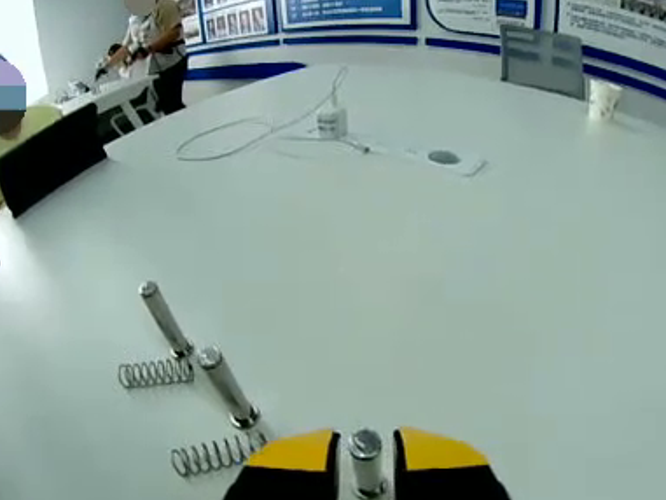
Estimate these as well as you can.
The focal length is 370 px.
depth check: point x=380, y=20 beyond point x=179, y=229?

yes

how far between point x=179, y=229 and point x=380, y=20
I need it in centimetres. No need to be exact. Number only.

231

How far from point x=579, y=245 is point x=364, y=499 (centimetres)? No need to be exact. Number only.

27

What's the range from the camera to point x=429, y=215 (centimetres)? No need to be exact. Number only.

33

